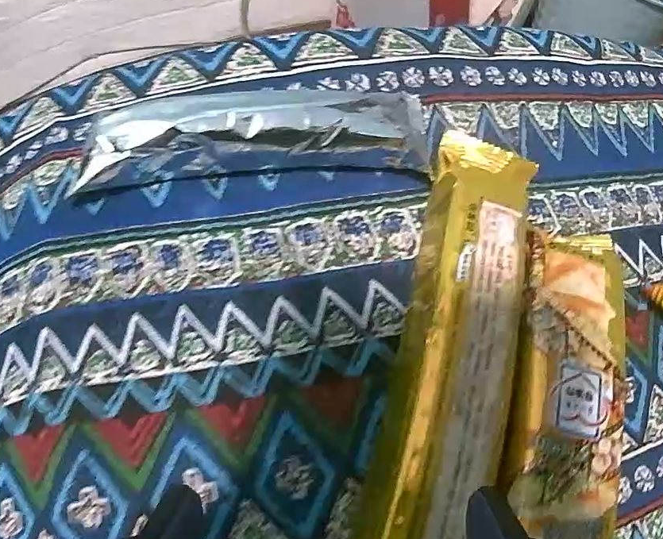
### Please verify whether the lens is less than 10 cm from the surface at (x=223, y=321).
Nope.

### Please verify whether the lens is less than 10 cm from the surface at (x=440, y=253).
Nope.

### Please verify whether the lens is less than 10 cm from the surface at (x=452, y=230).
Nope.

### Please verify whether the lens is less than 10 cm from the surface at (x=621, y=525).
Nope.

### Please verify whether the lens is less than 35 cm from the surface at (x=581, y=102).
Yep.

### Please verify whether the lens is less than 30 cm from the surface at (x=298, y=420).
Yep.

